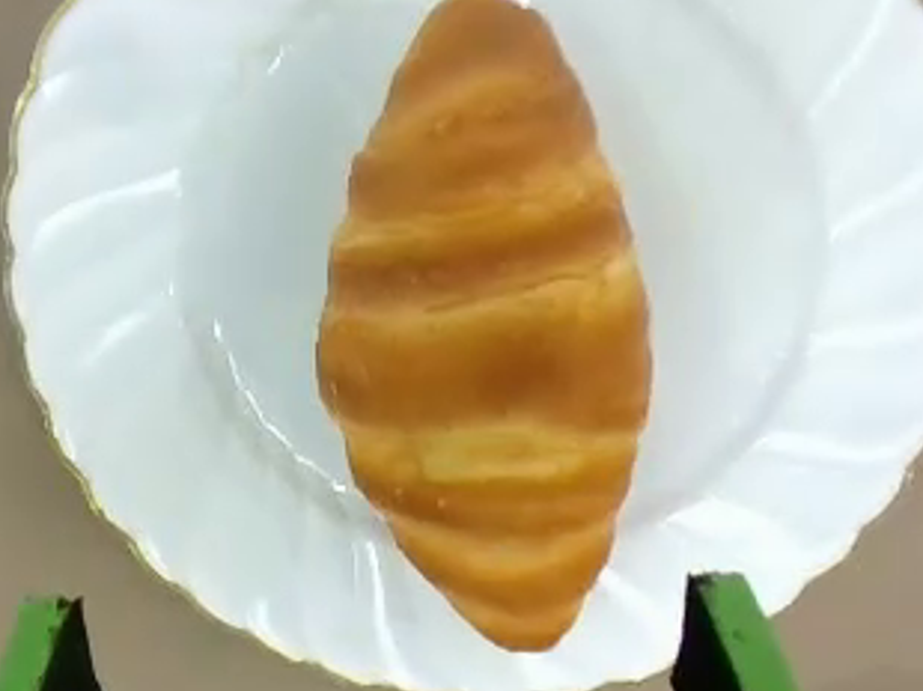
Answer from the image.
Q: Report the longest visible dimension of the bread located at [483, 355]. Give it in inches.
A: I'd say 4.9 inches.
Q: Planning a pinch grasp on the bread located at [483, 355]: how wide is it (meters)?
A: Just about 0.064 meters.
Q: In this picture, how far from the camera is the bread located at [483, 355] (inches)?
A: Roughly 7.8 inches from the viewpoint.
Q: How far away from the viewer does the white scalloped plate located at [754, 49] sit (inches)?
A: 8.5 inches, roughly.
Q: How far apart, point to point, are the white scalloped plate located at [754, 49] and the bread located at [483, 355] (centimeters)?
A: About 9.3 centimeters, straight-line.
